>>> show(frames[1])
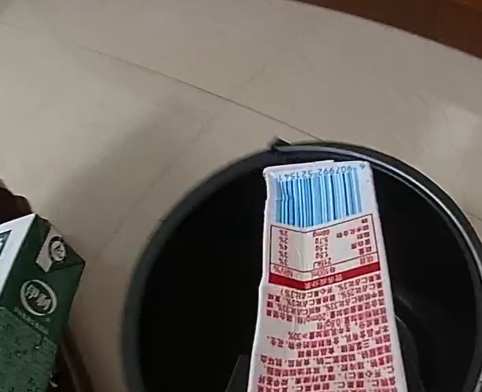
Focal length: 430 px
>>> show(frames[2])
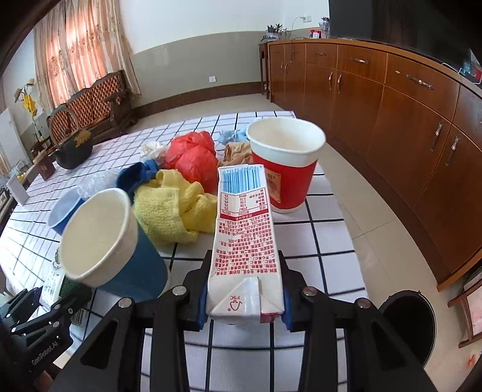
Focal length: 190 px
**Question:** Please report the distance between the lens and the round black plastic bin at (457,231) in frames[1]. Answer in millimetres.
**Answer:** 234 millimeters

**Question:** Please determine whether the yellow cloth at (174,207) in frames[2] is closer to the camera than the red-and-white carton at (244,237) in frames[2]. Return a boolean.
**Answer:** false

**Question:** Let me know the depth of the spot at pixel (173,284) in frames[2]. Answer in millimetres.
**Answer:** 146 millimeters

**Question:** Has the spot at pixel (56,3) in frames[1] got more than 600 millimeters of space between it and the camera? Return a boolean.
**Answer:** true

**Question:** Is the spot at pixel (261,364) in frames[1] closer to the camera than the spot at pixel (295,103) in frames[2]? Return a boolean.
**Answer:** true

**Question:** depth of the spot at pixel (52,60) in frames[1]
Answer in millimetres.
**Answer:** 1085 millimeters

